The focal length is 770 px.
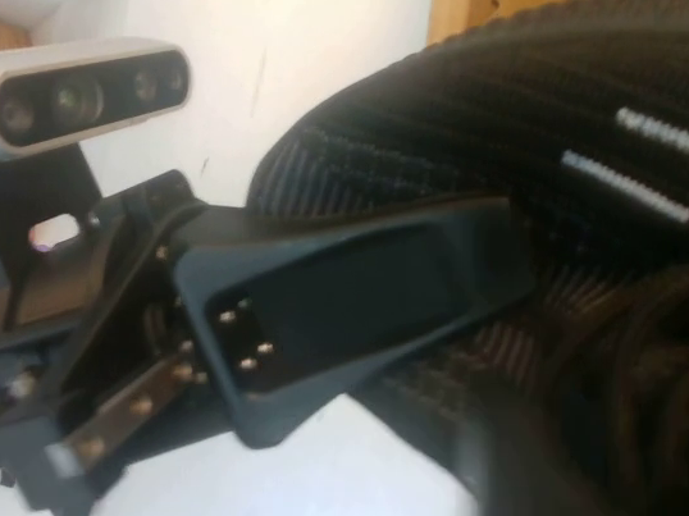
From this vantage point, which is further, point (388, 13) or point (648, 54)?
point (388, 13)

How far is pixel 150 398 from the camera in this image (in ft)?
0.518

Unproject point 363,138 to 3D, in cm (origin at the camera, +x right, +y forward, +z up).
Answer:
(0.4, 16.7, 2.6)

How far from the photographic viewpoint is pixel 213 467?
2.022 ft

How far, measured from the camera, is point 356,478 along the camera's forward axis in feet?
1.633

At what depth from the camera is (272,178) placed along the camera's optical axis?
0.589 ft

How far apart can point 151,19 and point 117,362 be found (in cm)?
85.4

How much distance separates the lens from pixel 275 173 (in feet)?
0.589

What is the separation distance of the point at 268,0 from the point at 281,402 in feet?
2.107

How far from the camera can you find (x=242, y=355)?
17.1 cm

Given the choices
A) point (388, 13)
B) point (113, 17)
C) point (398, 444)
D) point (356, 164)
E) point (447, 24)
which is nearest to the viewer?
point (356, 164)

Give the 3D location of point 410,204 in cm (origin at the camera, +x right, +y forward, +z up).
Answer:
(1.4, 16.0, 1.1)

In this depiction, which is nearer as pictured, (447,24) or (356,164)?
(356,164)

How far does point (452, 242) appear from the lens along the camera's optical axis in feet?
0.502

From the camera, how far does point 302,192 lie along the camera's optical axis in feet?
0.576

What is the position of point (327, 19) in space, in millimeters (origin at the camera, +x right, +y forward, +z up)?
(-15, 661, 202)

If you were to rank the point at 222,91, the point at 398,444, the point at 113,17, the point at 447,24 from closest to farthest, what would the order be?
the point at 447,24 → the point at 398,444 → the point at 222,91 → the point at 113,17

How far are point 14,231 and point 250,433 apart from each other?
90 mm

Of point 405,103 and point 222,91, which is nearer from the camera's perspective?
point 405,103

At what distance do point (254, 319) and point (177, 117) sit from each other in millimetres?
683

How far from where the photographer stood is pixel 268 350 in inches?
6.95

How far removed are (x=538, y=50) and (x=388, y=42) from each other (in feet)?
1.520

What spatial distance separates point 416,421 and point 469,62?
0.074 m
